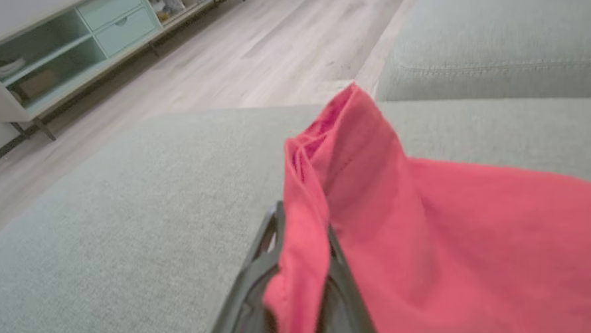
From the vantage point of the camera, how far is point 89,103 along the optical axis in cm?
197.1

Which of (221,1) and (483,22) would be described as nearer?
(483,22)

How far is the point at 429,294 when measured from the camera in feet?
0.410

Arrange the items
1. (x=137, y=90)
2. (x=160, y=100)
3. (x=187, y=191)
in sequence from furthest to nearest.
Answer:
(x=137, y=90)
(x=160, y=100)
(x=187, y=191)

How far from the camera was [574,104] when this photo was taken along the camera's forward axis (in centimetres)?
23.8

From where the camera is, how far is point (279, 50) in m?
1.636

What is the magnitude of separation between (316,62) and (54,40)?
1538 millimetres

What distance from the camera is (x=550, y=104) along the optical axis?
9.65 inches

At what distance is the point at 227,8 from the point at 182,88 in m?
1.488

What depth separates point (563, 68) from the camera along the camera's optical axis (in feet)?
1.109

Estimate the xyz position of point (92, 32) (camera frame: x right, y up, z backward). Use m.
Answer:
(-1.097, 0.726, -1.778)

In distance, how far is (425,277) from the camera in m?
0.127

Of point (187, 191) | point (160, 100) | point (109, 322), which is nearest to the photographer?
point (109, 322)

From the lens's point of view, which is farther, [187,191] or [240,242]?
[187,191]

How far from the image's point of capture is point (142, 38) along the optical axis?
203.1 cm

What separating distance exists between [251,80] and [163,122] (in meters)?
1.042

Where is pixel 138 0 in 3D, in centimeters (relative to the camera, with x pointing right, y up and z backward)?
(-94.4, 99.8, -199.4)

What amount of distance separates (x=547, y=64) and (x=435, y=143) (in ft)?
0.716

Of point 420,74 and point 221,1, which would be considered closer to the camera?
point 420,74

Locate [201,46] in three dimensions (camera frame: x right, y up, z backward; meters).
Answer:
(-0.600, 0.761, -2.124)

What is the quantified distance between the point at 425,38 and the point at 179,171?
355 millimetres

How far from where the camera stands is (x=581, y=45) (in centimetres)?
33.4

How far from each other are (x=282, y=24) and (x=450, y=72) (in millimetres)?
1742
